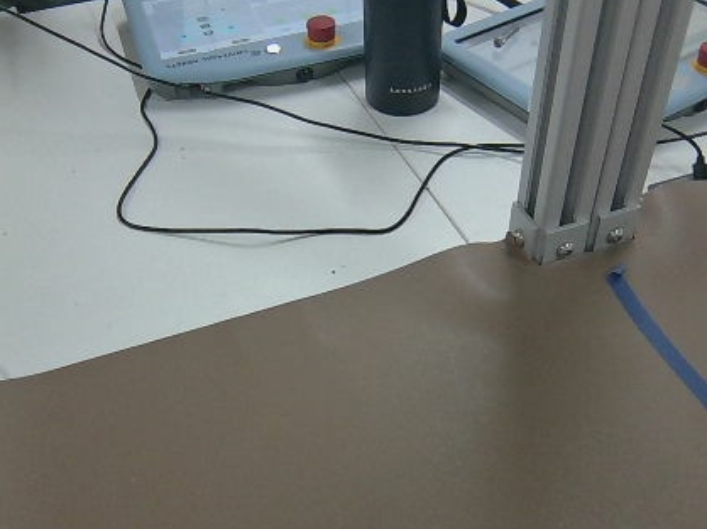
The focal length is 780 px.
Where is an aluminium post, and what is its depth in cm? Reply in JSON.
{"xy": [587, 93], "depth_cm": 37.0}
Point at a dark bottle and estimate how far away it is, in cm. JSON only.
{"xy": [405, 27], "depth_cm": 67.9}
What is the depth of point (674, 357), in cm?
39.1
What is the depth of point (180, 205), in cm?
65.9
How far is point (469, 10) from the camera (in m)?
0.866
